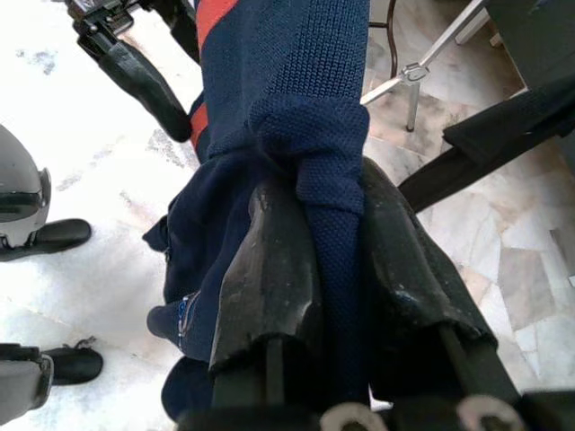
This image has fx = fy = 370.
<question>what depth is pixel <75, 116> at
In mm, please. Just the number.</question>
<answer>907</answer>
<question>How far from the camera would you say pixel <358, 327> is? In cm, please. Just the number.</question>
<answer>6.1</answer>
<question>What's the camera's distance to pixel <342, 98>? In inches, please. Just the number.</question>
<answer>2.9</answer>
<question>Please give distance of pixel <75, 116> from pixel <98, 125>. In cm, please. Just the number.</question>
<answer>5.6</answer>
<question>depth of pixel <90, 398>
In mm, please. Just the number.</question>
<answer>718</answer>
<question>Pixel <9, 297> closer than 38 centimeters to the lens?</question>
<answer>nope</answer>
